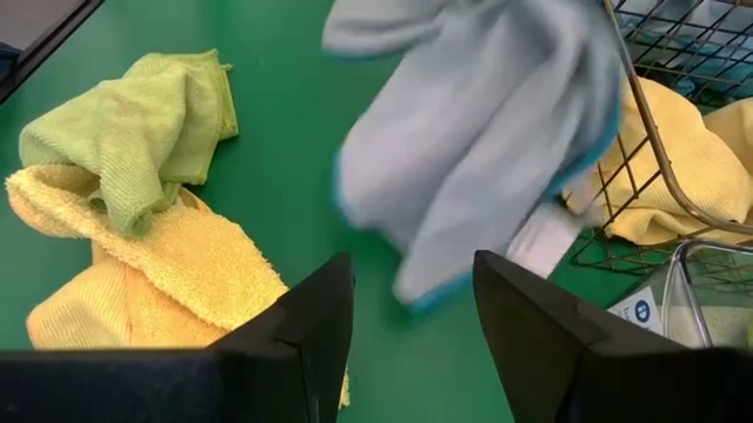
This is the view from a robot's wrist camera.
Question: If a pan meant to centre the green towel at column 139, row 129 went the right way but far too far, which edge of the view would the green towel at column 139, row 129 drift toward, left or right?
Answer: Right

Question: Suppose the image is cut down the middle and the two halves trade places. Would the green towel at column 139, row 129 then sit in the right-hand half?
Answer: Yes

